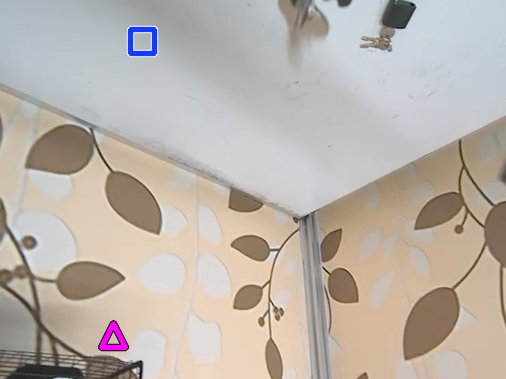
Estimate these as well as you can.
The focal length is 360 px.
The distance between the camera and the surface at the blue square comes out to 47.5 cm.
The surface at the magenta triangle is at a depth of 54.6 cm.
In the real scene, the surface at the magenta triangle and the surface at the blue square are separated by 37.2 cm, point to point.
